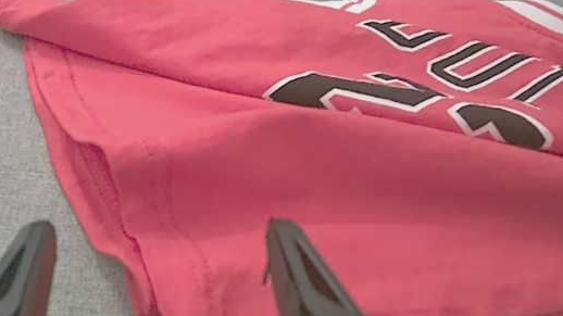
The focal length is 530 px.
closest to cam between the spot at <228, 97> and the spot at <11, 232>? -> The spot at <11, 232>
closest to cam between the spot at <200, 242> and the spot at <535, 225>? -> The spot at <200, 242>
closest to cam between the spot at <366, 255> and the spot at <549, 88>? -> The spot at <366, 255>
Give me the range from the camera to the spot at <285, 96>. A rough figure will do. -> Roughly 239 mm
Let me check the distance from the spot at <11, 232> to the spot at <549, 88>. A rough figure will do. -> Roughly 255 mm
